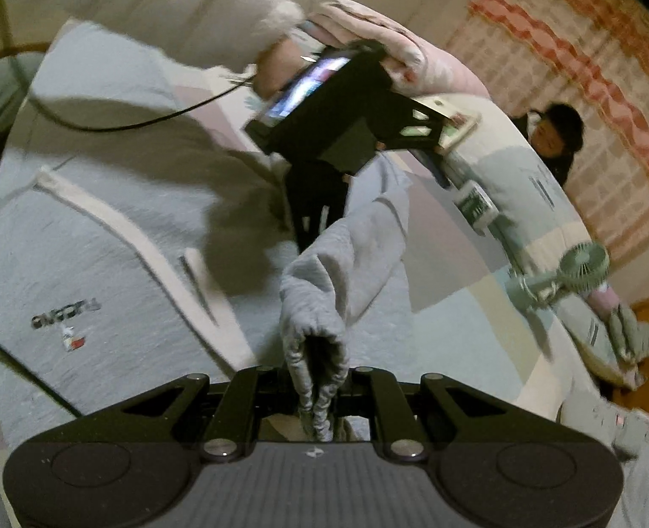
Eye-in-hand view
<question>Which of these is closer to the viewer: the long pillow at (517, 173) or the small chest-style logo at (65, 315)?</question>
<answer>Looks like the small chest-style logo.</answer>
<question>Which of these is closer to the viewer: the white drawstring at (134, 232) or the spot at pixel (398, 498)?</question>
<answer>Looks like the spot at pixel (398, 498).</answer>
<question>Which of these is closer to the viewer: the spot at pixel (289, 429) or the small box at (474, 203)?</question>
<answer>Looks like the spot at pixel (289, 429).</answer>
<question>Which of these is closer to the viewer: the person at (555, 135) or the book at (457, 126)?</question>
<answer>Looks like the book.</answer>
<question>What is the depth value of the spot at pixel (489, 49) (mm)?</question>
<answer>Somewhere near 1829 mm.</answer>
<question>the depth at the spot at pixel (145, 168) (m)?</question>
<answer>Looks like 0.244 m.</answer>
